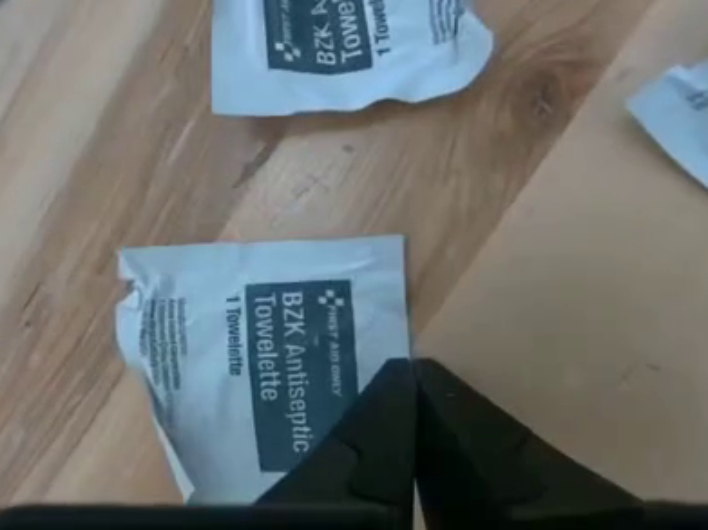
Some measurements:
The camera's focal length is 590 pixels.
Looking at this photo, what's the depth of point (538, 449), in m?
About 0.070 metres.
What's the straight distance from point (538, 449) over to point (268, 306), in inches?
It comes to 2.3 inches.
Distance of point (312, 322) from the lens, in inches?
Close to 4.3 inches.
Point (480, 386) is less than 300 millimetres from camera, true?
Yes
